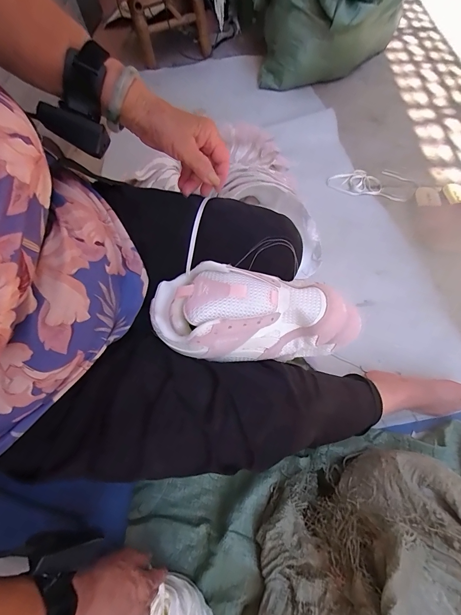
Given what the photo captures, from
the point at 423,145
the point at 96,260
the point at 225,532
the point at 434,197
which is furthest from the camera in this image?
the point at 423,145

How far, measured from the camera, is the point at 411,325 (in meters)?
0.66

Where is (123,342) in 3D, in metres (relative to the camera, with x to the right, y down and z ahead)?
(-0.120, 0.039, 0.356)

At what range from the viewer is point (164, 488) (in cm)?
58.0

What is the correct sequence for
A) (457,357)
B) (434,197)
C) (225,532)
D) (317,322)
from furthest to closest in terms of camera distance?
(434,197), (457,357), (225,532), (317,322)

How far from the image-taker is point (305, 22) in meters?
1.00

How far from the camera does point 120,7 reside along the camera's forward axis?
1.47 m

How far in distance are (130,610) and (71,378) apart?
29.1cm

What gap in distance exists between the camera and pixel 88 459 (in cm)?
30.9

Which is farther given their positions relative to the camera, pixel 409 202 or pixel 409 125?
pixel 409 125

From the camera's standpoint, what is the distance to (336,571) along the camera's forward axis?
16.35 inches

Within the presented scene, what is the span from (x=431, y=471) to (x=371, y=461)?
83 mm

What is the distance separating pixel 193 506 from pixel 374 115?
1270 millimetres

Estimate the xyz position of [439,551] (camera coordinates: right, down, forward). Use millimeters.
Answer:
(261, 305, 398)

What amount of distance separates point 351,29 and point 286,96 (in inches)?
10.30

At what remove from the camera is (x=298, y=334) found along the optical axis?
1.217 ft

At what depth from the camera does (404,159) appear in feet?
3.19

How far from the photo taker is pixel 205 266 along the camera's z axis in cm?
37.8

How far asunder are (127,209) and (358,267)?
644 mm

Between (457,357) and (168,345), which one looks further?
(457,357)

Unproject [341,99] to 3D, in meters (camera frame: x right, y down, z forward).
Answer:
(0.395, -0.737, 1.130)

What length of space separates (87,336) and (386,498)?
0.47 m

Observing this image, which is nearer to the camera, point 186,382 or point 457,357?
point 186,382
